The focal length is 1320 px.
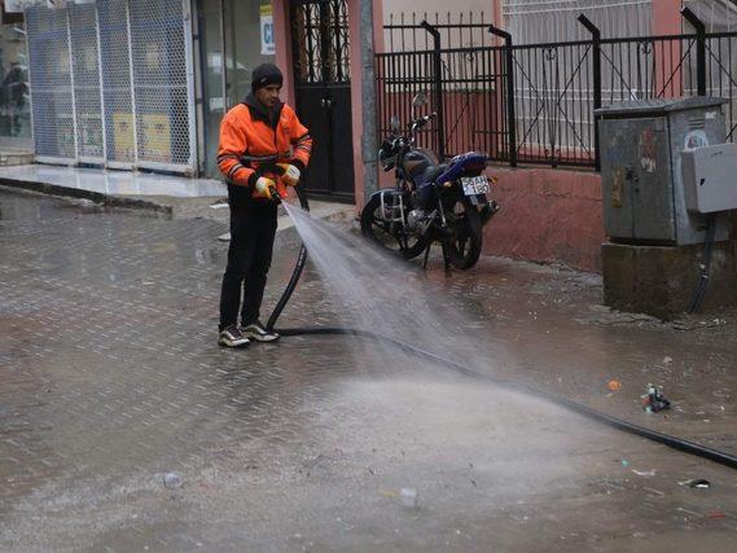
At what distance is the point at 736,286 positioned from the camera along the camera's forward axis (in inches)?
348

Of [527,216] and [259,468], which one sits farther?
[527,216]

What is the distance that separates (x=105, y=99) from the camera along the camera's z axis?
70.5ft

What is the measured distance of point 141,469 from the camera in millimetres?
5957

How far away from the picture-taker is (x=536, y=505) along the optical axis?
208 inches

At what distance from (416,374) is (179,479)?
7.02ft

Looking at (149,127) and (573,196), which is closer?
(573,196)

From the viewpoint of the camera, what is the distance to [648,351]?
26.2ft

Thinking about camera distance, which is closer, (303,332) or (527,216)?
(303,332)

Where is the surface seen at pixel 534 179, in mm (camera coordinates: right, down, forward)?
(1393, -816, 11127)

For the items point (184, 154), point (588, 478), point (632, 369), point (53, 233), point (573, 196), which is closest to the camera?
point (588, 478)

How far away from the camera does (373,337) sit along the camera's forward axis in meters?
8.52

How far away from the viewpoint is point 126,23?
20549 millimetres

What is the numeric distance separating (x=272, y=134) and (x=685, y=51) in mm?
3469

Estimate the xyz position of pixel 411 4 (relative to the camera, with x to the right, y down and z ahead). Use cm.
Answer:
(46, -292, 1421)

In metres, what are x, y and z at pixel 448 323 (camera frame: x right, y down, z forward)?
(0.55, 0.32, 9.05)

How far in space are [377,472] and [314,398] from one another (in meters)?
1.37

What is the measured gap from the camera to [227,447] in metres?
6.25

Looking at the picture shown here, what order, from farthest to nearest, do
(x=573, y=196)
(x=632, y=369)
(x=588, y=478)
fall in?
(x=573, y=196), (x=632, y=369), (x=588, y=478)

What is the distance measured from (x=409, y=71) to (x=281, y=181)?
195 inches

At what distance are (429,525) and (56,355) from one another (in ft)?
13.1

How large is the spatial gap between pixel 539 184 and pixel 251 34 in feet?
25.6

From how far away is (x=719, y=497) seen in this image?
5358 millimetres
